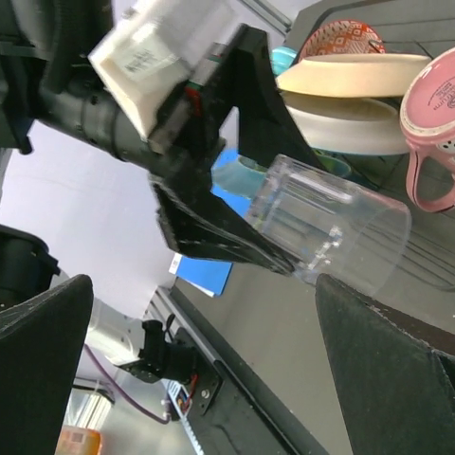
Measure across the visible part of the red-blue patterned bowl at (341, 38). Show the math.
Physical size ≈ 9.5 cm
Edge pixels: (304, 43), (377, 34)
Apparent size = sqrt((377 - 304)^2 + (43 - 34)^2) = 74 px
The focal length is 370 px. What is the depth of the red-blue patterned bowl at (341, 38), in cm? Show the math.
Distance = focal length * physical size / apparent size = 370 * 9.5 / 74 = 47.5 cm
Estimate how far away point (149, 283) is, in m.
0.95
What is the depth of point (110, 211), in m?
0.87
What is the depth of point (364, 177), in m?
0.48
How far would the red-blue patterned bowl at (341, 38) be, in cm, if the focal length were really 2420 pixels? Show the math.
Distance = focal length * physical size / apparent size = 2420 * 9.5 / 74 = 310.7 cm
